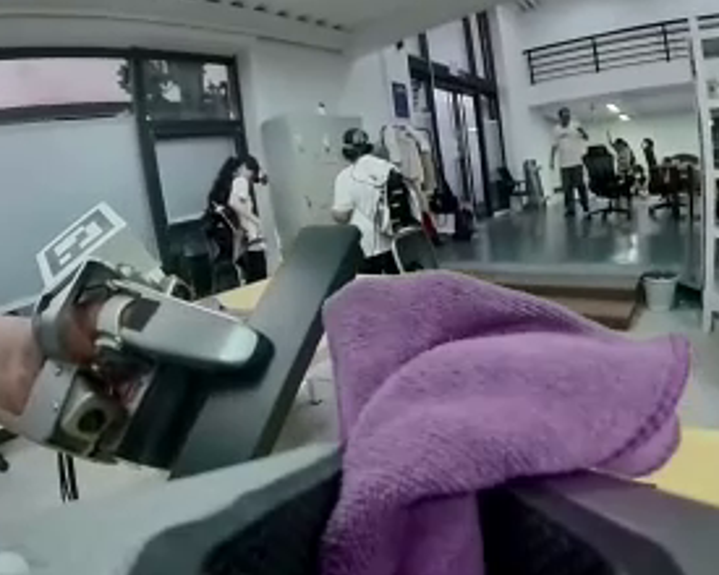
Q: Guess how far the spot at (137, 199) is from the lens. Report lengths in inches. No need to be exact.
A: 115
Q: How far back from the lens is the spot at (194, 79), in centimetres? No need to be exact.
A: 310
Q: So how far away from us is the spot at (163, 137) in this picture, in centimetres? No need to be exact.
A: 300
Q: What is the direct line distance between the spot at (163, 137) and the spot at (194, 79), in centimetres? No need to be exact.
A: 60
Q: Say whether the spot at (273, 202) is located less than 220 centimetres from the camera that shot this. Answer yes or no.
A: no
